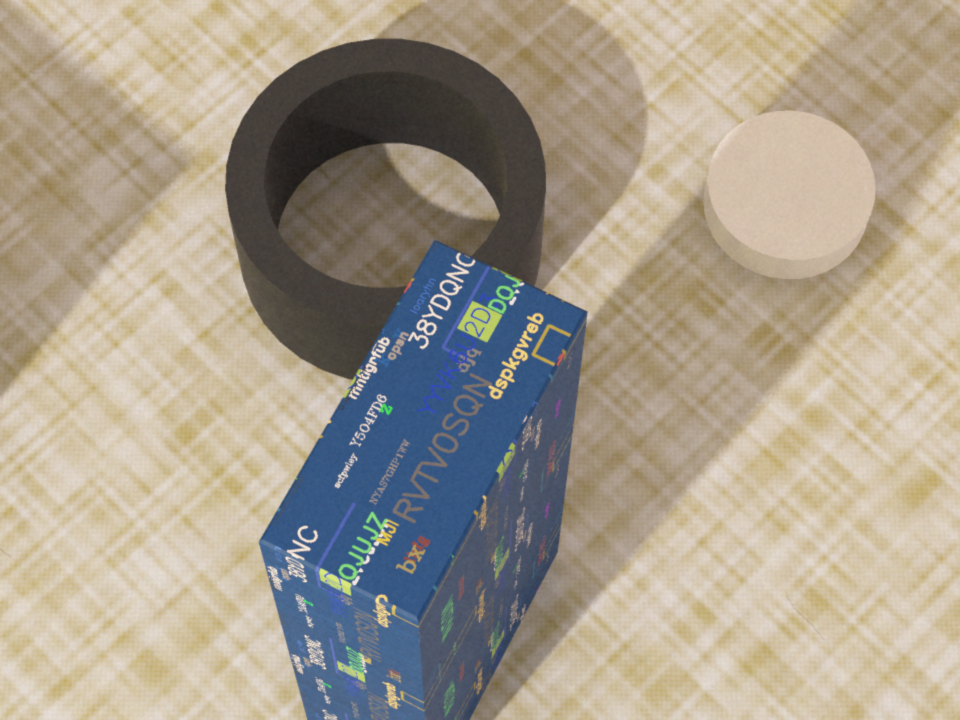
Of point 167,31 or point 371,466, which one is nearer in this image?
point 371,466

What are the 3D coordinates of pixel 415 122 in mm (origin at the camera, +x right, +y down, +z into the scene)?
(-21, -79, 738)

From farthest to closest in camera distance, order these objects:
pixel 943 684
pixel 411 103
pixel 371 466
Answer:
pixel 411 103 → pixel 943 684 → pixel 371 466

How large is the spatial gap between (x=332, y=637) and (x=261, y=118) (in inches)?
8.36

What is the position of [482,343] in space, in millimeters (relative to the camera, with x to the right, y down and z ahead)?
(1, -4, 522)

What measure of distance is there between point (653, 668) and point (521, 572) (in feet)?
0.24

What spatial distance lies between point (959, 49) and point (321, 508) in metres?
0.36

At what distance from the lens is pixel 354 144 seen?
0.75 m

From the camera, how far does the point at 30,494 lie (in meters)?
0.70

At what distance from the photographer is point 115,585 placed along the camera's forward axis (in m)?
0.69

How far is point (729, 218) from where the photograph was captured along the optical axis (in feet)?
2.38

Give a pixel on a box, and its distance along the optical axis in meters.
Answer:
(430, 498), 0.507 meters

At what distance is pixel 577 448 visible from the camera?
0.71 metres

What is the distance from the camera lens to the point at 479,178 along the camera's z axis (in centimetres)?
74.6

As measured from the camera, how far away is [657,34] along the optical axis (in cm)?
77.1

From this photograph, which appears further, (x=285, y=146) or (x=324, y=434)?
(x=285, y=146)

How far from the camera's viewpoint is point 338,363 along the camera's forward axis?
2.330ft

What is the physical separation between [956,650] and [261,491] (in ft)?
0.73
